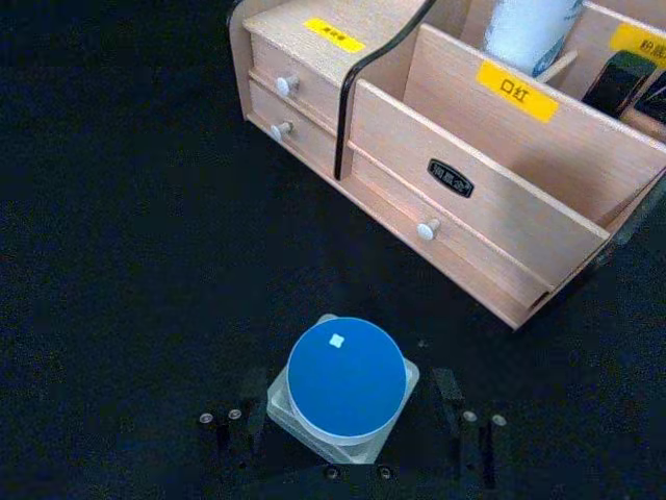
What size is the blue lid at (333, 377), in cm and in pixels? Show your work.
Actual size: about 5.1 cm
Opposite edges: (287, 377), (406, 377)
Apparent size = 406 - 287 = 119 px
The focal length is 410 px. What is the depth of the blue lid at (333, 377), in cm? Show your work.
Depth = focal length * actual size / apparent size = 410 * 5.1 / 119 = 17.6 cm
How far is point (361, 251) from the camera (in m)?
0.283
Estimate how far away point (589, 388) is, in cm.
23.7
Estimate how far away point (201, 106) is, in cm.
36.1
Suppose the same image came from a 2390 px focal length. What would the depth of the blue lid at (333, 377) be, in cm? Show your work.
Depth = focal length * actual size / apparent size = 2390 * 5.1 / 119 = 102.4 cm
